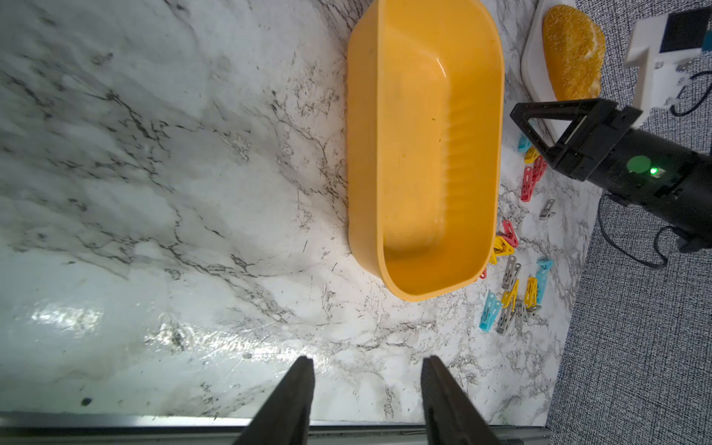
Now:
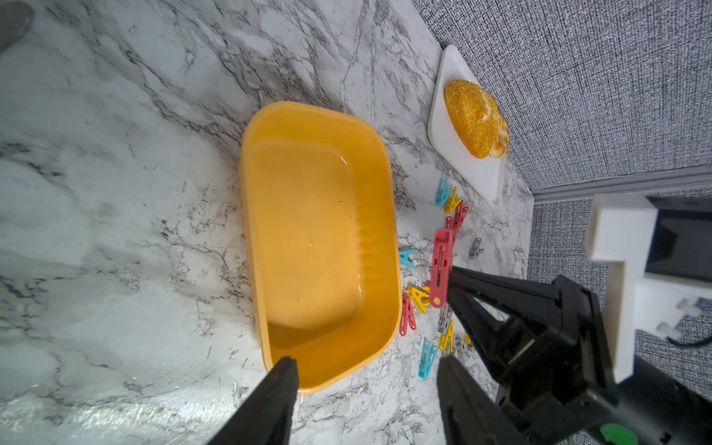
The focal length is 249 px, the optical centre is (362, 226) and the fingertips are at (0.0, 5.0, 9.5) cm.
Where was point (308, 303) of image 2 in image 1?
[394, 222]
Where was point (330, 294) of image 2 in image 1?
[413, 219]
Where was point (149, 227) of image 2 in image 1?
[260, 95]
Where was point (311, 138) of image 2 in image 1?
[417, 33]
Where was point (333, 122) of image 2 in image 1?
[453, 9]
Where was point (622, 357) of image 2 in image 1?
out of view
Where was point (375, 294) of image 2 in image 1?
[460, 226]
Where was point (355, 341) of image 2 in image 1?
[435, 271]
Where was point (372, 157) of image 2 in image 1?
[481, 65]
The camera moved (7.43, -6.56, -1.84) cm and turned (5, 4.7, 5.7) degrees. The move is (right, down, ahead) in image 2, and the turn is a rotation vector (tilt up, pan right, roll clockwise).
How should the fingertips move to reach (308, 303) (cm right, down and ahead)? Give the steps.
In image 1: (394, 222)
Lens distortion: small
Corrected for the turn = (394, 222) rotated by (-5, -4.7, -5.7) degrees = (374, 242)
Disparity in x = 374 - 308 = 66 px
Pixels from centre = 374 - 362 = 12 px
Depth = (focal length * move right - pixels from centre * move ahead) / disparity = (249 * 7.43 - 12 * (-1.84)) / 66 = (1850.07 - (-22.08)) / 66 = 1872.15 / 66 = 28.4 cm
Right of the camera: about -6.1 cm
Down from the camera: about 8.2 cm
Offset = (right, down, depth) - fingertips = (-6.1, 8.2, 28.4) - (0.0, 5.0, 9.5) = (-6.1, 3.2, 18.9) cm
Between the fingers? no
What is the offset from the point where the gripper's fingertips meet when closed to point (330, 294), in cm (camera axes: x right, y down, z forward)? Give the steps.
In image 1: (413, 219)
Lens distortion: small
Corrected for the turn = (413, 219) rotated by (-5, -4.7, -5.7) degrees = (392, 237)
Disparity in x = 392 - 330 = 62 px
Pixels from centre = 392 - 362 = 30 px
Depth = (focal length * move right - pixels from centre * move ahead) / disparity = (249 * 7.43 - 30 * (-1.84)) / 62 = (1850.07 - (-55.2)) / 62 = 1905.27 / 62 = 30.7 cm
Right of the camera: about -4.0 cm
Down from the camera: about 7.9 cm
Offset = (right, down, depth) - fingertips = (-4.0, 7.9, 30.7) - (0.0, 5.0, 9.5) = (-4.0, 2.9, 21.2) cm
Between the fingers? no
